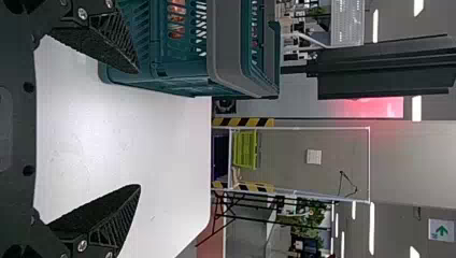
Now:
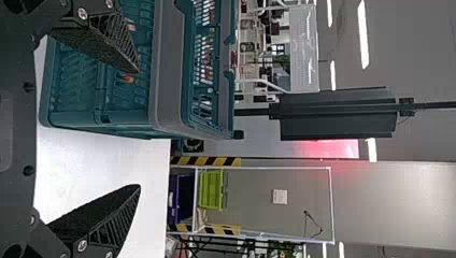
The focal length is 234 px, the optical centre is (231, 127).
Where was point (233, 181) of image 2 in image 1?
[267, 141]
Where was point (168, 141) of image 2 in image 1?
[209, 99]
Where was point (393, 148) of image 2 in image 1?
[441, 107]
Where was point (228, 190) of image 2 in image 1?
[262, 150]
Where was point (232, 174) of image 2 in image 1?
[266, 135]
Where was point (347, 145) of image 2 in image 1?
[389, 104]
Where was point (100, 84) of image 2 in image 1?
[154, 36]
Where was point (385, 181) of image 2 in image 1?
[432, 141]
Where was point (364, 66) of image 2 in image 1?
[416, 12]
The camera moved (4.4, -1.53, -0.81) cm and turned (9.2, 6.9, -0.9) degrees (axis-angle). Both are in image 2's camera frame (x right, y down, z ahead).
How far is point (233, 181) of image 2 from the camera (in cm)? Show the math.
In image 1: (267, 141)
Lens distortion: small
Corrected for the turn = (267, 141) rotated by (-9.2, -6.9, 0.9) degrees = (238, 179)
Disparity in x = 238 − 233 = 5 px, too small to triangulate
Estimated depth ≈ 228.3 cm
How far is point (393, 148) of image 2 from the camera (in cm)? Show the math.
In image 1: (441, 107)
Lens distortion: small
Corrected for the turn = (441, 107) rotated by (-9.2, -6.9, 0.9) degrees = (395, 148)
Disparity in x = 395 − 393 = 2 px, too small to triangulate
Estimated depth ≈ 299.9 cm
